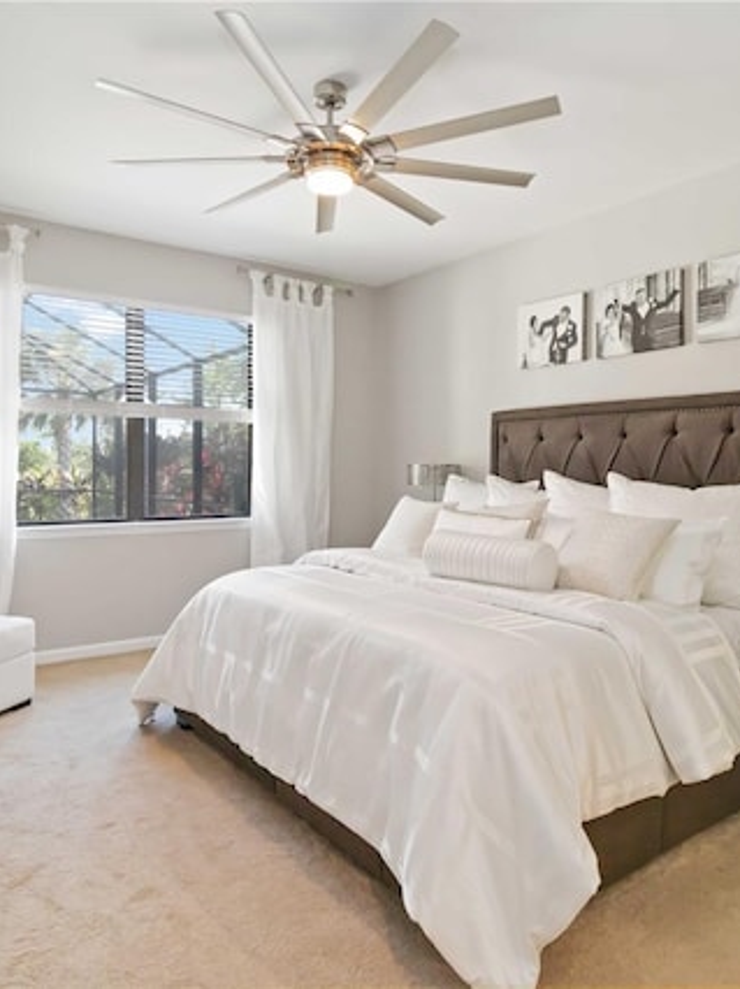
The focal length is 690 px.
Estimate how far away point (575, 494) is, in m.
3.471
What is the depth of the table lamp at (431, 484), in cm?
473.0
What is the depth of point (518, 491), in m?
3.705
